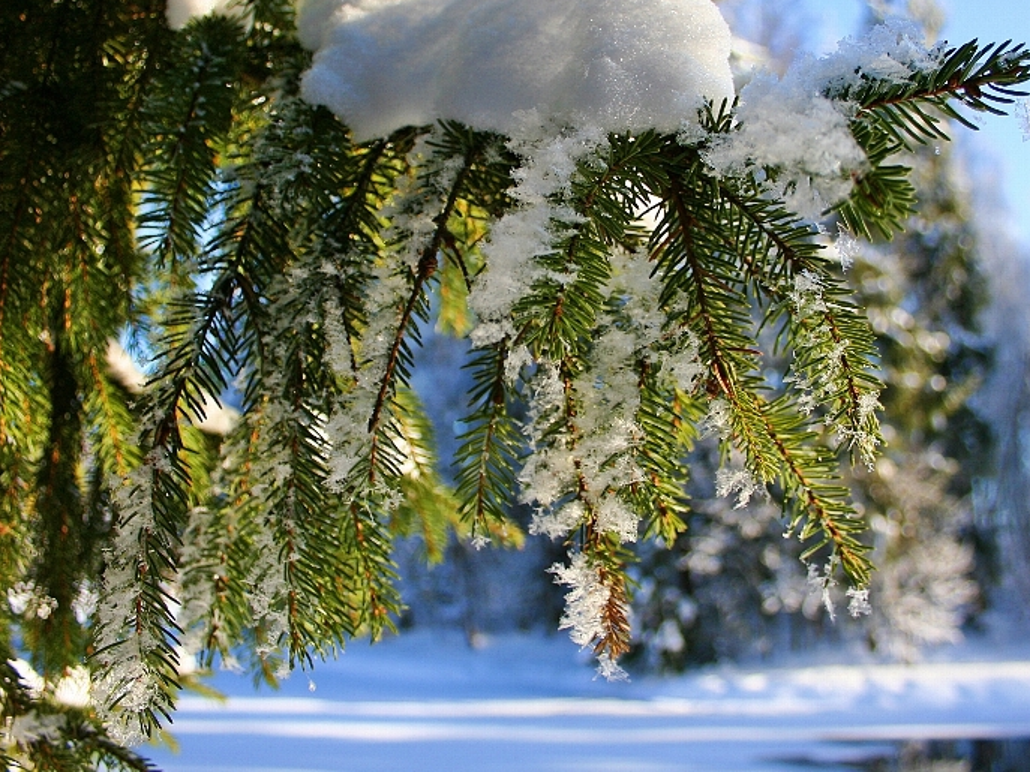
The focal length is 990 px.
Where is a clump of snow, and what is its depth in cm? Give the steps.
Position in the image: (512, 41)
Endpoints: (299, 35), (727, 47)
Size in pixels = √((727 - 299)² + (47 - 35)²) = 428 px
Real size ≈ 24.0 cm
Distance from the camera = focal length · real size / size in pixels = 990 · 24.0 / 428 = 55.5 cm
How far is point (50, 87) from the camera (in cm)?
64.5
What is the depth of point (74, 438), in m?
0.738
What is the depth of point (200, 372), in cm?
55.4
